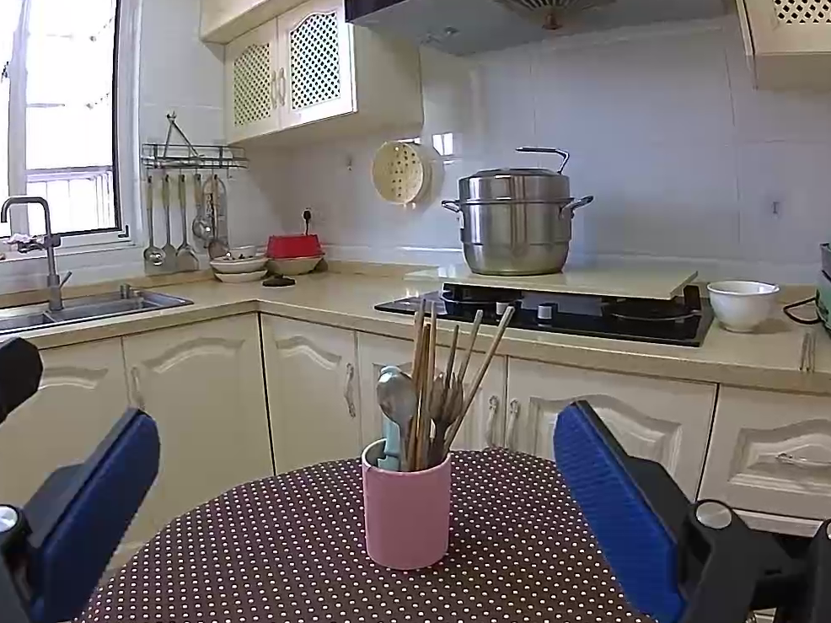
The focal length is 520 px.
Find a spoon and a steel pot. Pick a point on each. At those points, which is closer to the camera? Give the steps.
Spoon: at (154, 259), depth ≈ 174.9 cm
Steel pot: at (515, 213), depth ≈ 108.1 cm
Comparison: 108.1 < 174.9
Answer: steel pot
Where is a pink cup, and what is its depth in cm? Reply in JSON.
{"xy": [407, 510], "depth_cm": 40.9}
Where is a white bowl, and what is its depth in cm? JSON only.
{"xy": [744, 304], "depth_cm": 70.6}
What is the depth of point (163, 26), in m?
1.694
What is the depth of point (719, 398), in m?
0.612
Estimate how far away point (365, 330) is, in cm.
115.9
